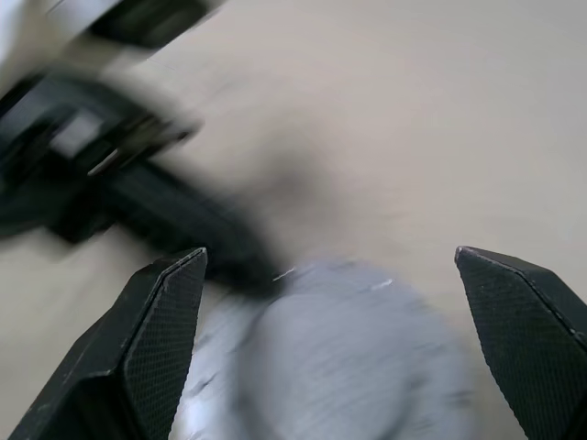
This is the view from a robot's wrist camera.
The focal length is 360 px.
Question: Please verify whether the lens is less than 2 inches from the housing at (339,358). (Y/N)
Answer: N

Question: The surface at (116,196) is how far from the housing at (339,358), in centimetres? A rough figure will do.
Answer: They're about 9 centimetres apart.

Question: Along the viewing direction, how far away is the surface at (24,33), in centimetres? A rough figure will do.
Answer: I'd estimate 10 centimetres.

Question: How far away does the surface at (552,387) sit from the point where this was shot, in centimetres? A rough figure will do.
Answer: Estimated at 6 centimetres.

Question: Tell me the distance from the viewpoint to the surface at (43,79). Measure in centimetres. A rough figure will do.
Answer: Roughly 10 centimetres from the viewpoint.

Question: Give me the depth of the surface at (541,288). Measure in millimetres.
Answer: Roughly 69 millimetres.

